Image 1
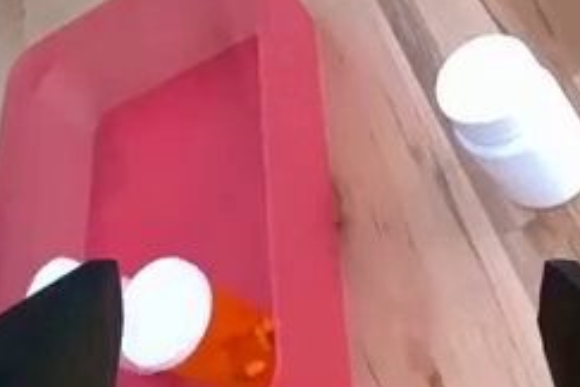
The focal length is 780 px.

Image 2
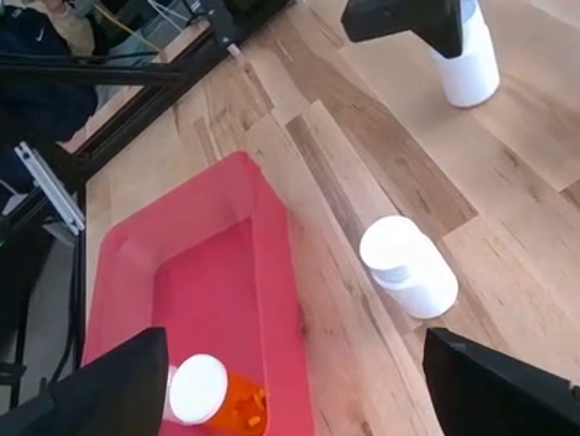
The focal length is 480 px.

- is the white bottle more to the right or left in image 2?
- Right.
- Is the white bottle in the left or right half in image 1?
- Right.
